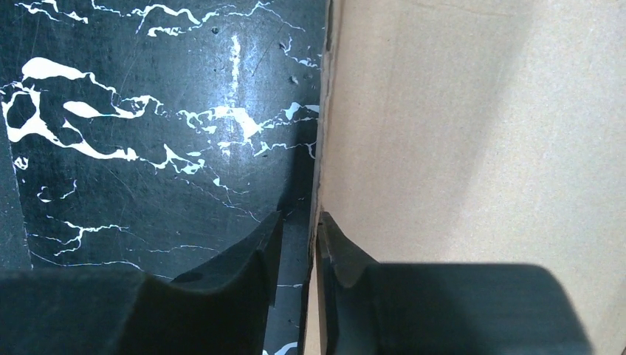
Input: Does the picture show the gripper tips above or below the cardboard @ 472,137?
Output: below
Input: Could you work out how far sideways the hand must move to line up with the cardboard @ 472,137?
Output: 7.7 centimeters right
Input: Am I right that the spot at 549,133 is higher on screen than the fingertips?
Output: yes
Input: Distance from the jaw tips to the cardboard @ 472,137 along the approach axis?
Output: about 1.9 centimeters
